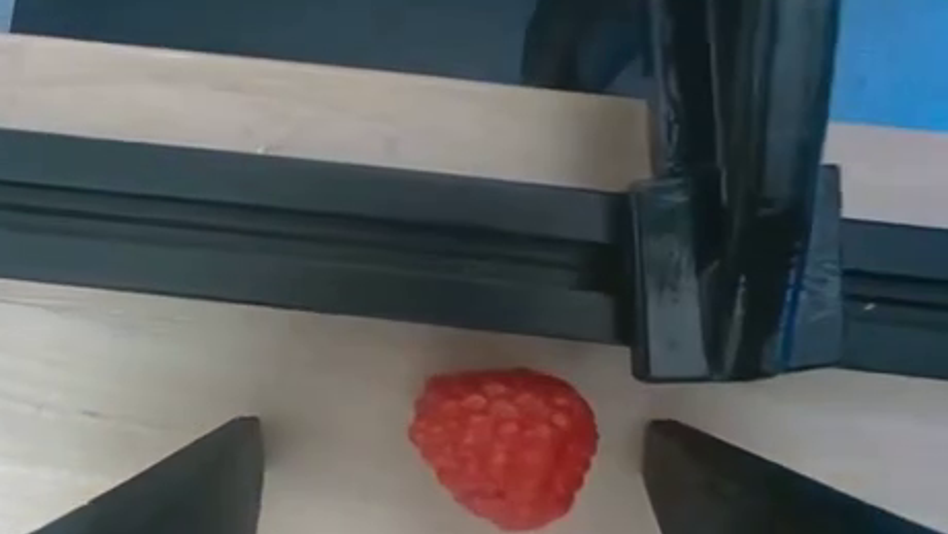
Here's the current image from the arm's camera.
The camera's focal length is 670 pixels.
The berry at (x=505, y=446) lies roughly 1.0 cm from the fingertips.
